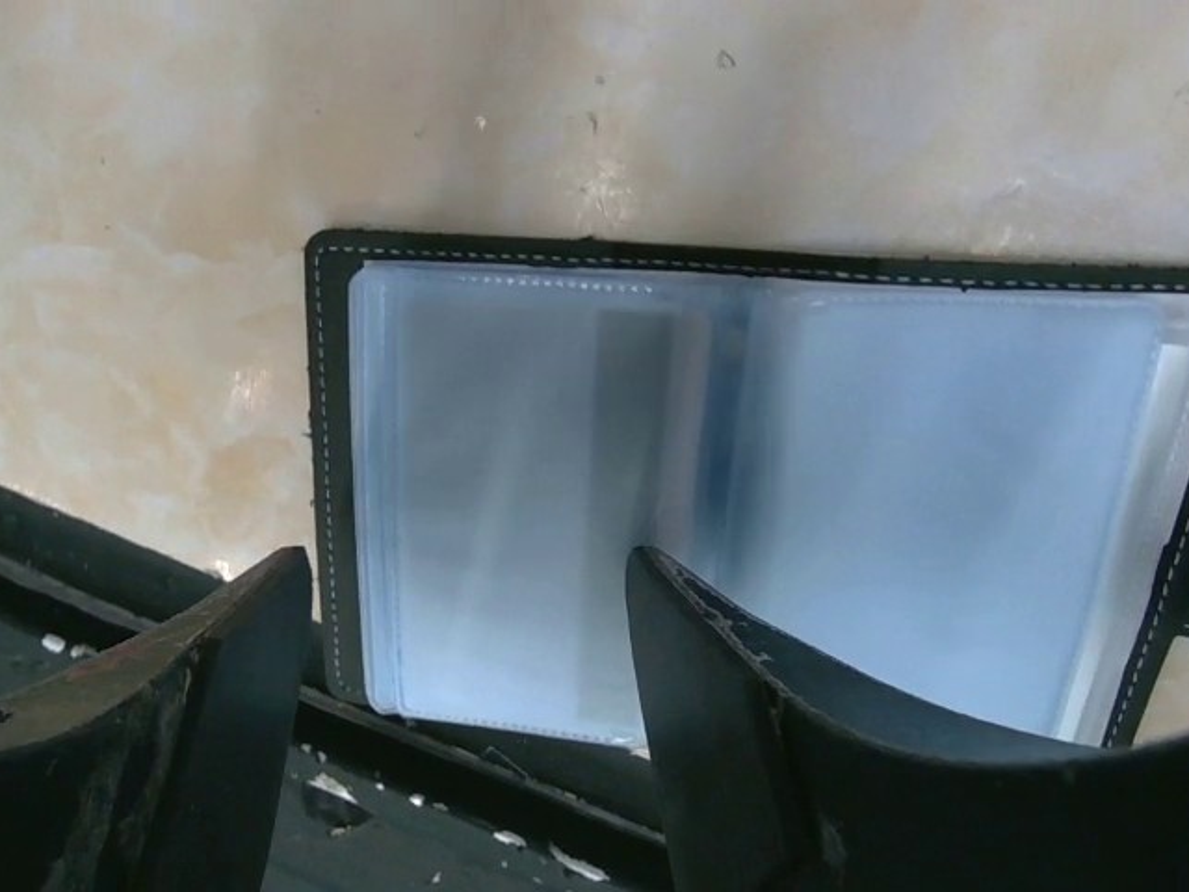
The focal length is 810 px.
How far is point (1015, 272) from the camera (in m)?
0.13
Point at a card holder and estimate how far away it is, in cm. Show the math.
Position in the image: (816, 484)
Edges: (352, 491), (1172, 527)
Size in pixels = √((1172 - 352)² + (527 - 491)²) = 821 px
Actual size ≈ 14.2 cm
Distance from the camera = focal length × actual size / size in pixels = 810 × 14.2 / 821 = 14.0 cm
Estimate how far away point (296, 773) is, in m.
0.20
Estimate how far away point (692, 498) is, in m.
0.15
